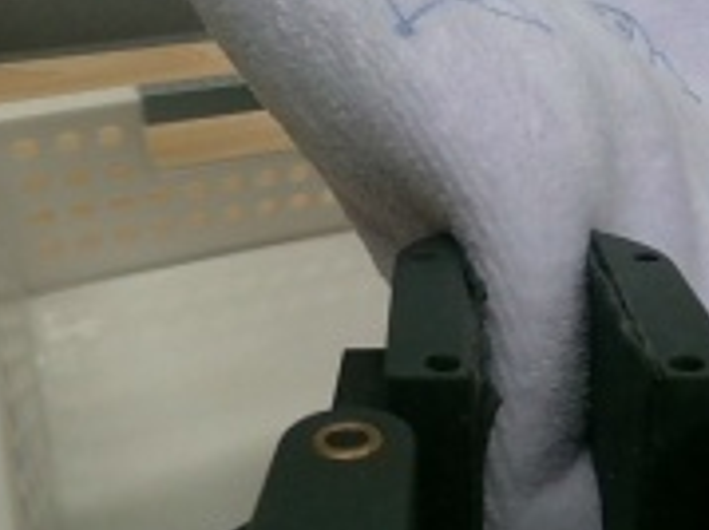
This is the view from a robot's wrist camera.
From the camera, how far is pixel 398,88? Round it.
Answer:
0.10 metres from the camera.
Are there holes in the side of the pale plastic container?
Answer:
Yes, rows of holes.
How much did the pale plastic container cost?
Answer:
Can't tell from the photo.
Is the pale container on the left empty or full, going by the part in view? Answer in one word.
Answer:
Empty
